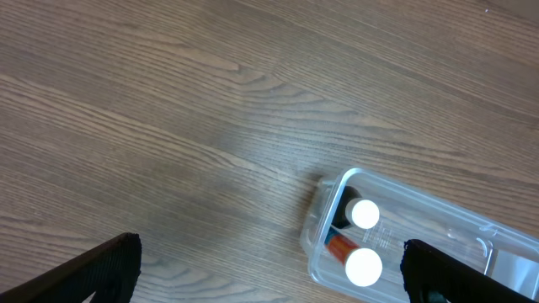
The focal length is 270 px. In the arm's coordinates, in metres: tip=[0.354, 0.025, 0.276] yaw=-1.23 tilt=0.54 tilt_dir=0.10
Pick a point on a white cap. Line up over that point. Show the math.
White cap: at (364, 261)
Where the gripper would land: (239, 191)
Offset right in the picture ≈ 0.110 m
Offset up in the picture ≈ -0.054 m
Picture right, in the arm's axes = (cos(yaw), sin(yaw)) = (cos(-1.23), sin(-1.23)) = (0.334, -0.942)
Picture up, in the arm's axes = (-sin(yaw), cos(yaw)) = (0.942, 0.334)
Move = offset right · picture right + offset up · picture up = 0.110 · (0.334, -0.942) + (-0.054) · (0.942, 0.334) = (-0.014, -0.122) m
Goal = tip + move = (0.354, 0.025) + (-0.014, -0.122) = (0.340, -0.097) m
Distance to move = √((-0.014)² + (-0.122)²) = 0.123 m
Lined up before the move (within 0.02 m)? 0.123 ≥ 0.02, so no
